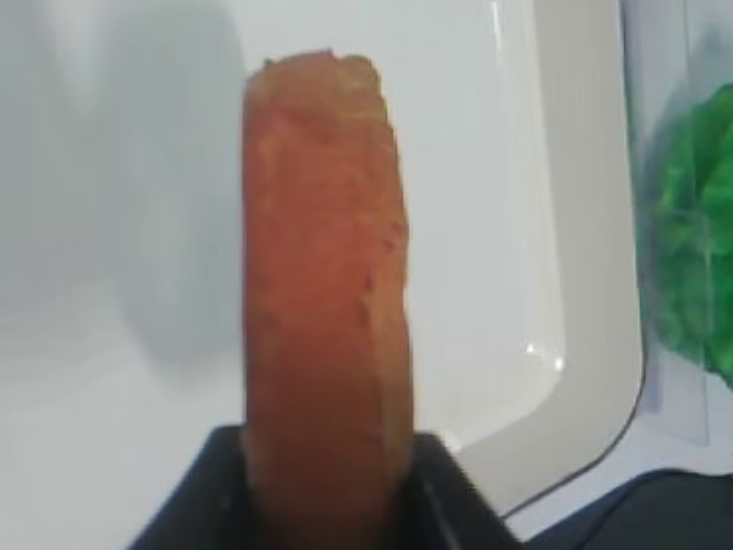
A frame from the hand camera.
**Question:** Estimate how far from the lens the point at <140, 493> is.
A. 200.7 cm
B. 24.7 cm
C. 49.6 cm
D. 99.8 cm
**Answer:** B

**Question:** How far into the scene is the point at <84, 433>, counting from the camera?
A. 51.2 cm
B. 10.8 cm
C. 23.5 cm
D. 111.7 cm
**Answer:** C

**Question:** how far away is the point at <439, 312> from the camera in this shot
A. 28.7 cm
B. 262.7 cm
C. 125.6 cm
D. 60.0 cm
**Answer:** A

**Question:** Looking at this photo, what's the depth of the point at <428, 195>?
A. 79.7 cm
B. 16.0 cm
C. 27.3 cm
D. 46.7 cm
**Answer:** C

